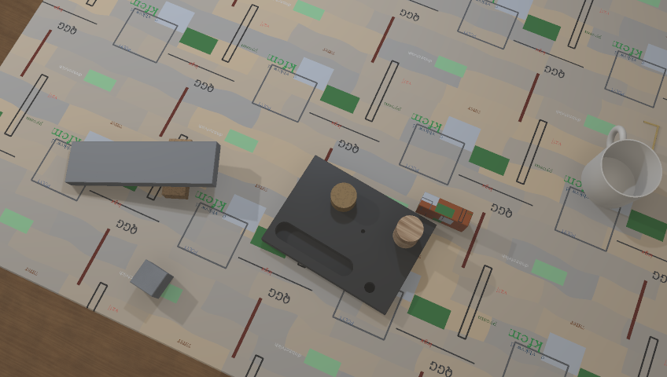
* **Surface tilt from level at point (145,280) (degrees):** 0 degrees
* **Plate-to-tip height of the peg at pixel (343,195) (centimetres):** 2.5 cm
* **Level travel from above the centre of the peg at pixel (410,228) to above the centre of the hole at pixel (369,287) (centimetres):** 9.2 cm
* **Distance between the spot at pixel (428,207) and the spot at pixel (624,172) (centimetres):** 31.8 cm
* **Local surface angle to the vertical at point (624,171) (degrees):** 89 degrees
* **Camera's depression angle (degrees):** 75 degrees
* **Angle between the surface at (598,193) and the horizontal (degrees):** 88 degrees
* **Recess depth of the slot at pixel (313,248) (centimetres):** 1.4 cm
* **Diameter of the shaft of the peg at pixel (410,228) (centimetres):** 3.7 cm
